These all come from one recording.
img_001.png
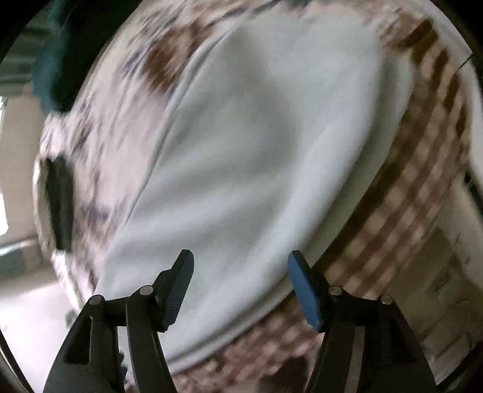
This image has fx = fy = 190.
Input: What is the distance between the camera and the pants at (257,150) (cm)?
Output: approx. 17.1 cm
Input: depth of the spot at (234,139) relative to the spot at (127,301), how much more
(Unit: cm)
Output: approx. 11.1 cm
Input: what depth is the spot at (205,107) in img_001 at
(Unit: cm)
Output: approx. 18.6 cm
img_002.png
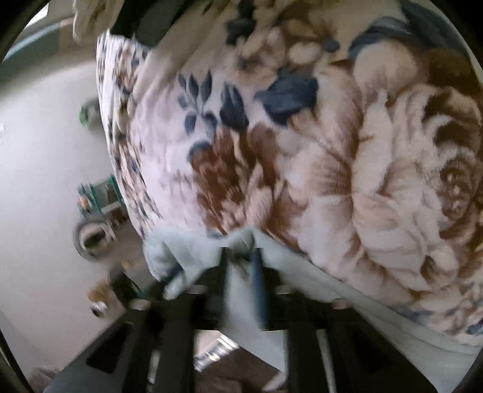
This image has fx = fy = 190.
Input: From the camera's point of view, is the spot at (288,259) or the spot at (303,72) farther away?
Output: the spot at (288,259)
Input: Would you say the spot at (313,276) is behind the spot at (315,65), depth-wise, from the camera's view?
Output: yes
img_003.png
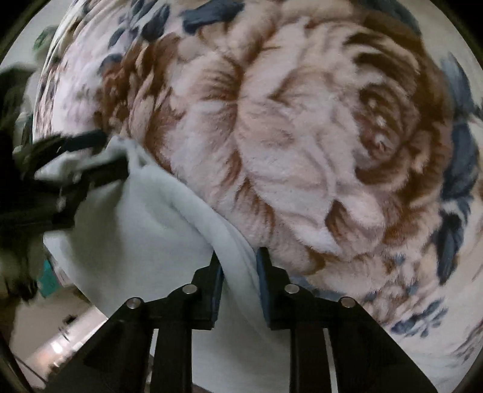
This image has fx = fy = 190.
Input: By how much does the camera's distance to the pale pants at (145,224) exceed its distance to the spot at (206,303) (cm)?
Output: approx. 6.1 cm
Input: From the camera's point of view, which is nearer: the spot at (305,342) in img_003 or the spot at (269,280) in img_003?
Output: the spot at (305,342) in img_003
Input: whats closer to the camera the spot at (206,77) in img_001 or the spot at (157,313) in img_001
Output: the spot at (157,313) in img_001
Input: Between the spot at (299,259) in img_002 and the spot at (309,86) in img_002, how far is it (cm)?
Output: approx. 13.6 cm
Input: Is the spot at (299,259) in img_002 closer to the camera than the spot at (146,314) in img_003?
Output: no
